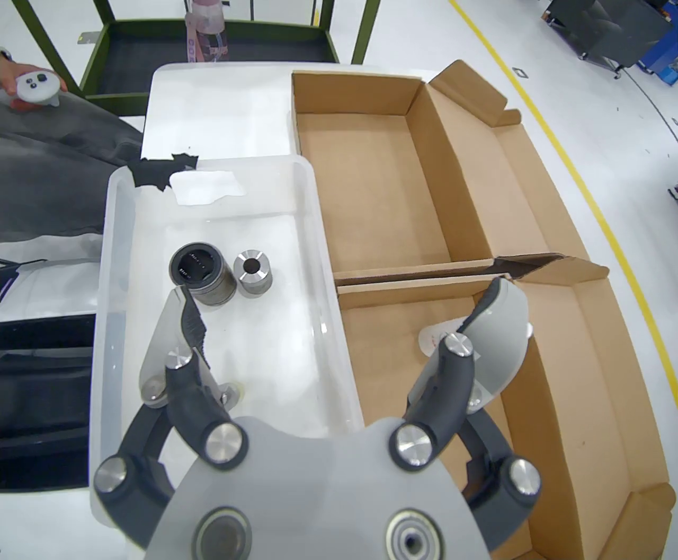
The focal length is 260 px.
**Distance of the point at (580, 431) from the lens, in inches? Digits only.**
10.2

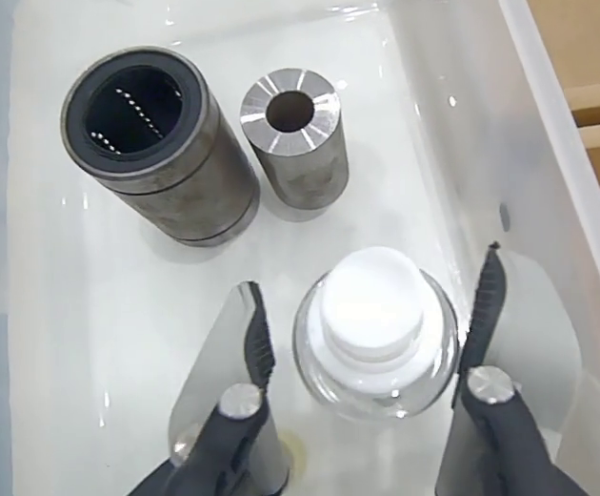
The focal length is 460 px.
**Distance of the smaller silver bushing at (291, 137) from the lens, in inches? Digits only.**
7.0

